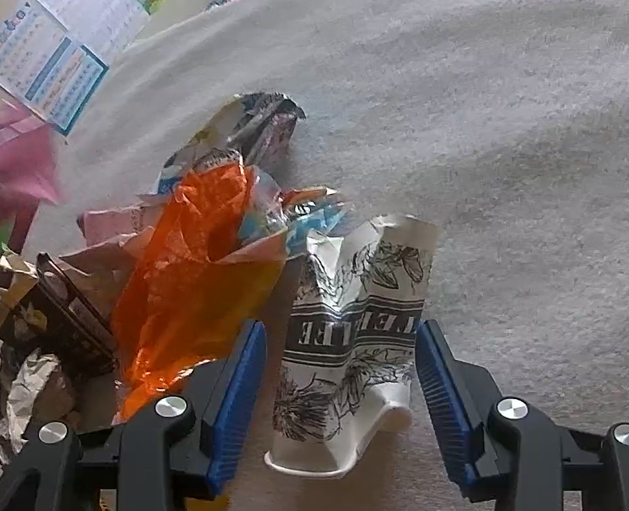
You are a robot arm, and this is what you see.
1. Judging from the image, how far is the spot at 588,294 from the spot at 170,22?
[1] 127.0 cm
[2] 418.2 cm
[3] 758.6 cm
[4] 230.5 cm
4
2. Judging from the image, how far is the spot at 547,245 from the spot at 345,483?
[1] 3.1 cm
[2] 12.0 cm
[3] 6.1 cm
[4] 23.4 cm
2
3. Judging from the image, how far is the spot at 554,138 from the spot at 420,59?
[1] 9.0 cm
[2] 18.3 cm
1
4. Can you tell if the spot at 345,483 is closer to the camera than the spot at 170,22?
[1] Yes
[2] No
1
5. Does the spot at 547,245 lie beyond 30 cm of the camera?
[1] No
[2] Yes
1
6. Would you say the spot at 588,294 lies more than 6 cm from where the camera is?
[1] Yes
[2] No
1
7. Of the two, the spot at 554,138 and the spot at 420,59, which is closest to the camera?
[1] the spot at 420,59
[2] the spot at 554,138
2
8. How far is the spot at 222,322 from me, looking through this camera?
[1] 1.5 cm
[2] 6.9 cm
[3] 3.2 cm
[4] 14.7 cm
4
